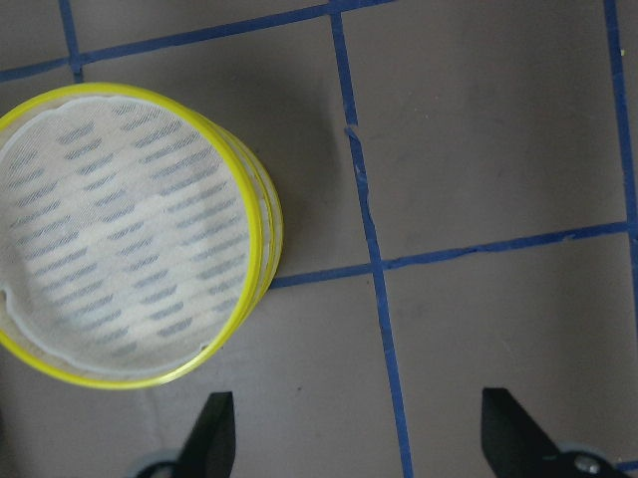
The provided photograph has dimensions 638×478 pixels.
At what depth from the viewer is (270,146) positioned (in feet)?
1.401

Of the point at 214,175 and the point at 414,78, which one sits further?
the point at 414,78

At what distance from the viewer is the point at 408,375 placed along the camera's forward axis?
44.8 cm

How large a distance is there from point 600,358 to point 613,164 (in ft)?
0.593

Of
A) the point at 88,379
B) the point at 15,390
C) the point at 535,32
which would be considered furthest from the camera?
the point at 15,390

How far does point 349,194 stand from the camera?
429 mm

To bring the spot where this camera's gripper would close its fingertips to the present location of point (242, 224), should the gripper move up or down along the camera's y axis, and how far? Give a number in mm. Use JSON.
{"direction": "up", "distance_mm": 69}

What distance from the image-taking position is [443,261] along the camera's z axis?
432 mm

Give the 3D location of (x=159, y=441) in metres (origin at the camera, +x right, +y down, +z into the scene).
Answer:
(-0.163, 0.205, 0.468)

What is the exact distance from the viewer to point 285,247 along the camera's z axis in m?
0.437

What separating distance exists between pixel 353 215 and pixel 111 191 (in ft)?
0.675

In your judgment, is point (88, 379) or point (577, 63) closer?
point (88, 379)

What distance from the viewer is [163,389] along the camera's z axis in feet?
1.512

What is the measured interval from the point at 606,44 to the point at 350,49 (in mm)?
223

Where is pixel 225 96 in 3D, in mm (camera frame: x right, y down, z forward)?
(-87, -131, 423)

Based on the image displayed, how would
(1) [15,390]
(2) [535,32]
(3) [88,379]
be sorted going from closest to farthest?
(3) [88,379] < (2) [535,32] < (1) [15,390]

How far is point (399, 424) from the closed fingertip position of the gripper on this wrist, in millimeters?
326

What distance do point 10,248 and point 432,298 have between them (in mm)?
357

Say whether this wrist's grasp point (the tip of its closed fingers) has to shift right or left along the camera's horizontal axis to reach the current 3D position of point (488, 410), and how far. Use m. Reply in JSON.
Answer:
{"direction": "right", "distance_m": 0.040}

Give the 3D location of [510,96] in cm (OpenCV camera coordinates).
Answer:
(16.9, -12.7, 41.2)

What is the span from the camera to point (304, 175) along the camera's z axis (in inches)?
16.88

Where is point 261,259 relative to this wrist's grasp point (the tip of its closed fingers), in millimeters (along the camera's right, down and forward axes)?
(-53, -43, 161)

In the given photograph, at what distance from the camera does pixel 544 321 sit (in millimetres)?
435

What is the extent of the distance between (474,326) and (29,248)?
386 millimetres

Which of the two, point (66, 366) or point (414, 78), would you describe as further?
point (414, 78)

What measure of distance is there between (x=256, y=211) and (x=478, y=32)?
26.1 centimetres

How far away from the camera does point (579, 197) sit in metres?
0.419
